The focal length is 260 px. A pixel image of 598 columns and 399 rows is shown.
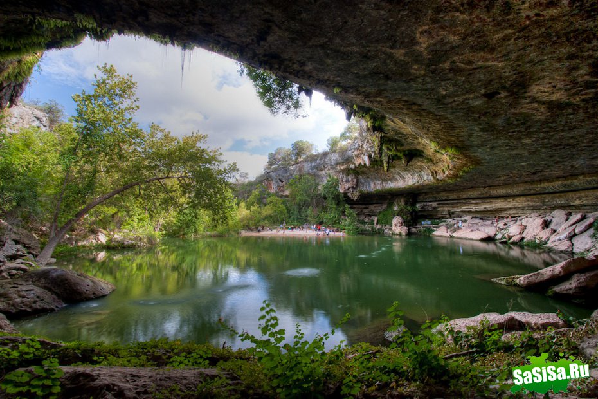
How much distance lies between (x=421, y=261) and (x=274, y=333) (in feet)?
38.9

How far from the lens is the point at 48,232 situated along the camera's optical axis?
13.3 metres

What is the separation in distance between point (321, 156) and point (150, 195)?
23.2 metres

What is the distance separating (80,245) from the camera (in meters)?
16.0

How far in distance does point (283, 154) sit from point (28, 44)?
1860 inches

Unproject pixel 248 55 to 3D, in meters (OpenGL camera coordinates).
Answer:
(-0.73, 2.09, -3.78)

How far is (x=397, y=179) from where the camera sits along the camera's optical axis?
20.2 meters

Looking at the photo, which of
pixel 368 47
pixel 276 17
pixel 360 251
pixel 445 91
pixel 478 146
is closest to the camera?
pixel 276 17

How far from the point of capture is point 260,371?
2352mm

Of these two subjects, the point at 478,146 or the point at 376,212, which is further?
the point at 376,212

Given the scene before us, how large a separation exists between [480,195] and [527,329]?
19.1 metres

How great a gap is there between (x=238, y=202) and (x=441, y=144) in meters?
33.2

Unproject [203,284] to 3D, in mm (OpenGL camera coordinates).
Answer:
(-3462, -3066, -9445)

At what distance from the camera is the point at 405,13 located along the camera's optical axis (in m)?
2.83

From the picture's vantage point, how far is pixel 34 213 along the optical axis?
10.5m

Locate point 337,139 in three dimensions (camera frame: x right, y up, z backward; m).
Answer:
(5.82, 9.06, -39.66)

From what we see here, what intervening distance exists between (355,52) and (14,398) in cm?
462

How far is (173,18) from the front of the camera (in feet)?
9.90

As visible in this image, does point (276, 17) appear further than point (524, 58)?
No

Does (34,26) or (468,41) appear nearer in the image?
(468,41)

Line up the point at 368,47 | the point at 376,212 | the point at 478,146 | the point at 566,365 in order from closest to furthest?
the point at 566,365, the point at 368,47, the point at 478,146, the point at 376,212

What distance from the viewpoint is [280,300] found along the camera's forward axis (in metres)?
7.62

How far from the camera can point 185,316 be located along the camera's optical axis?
6438 mm
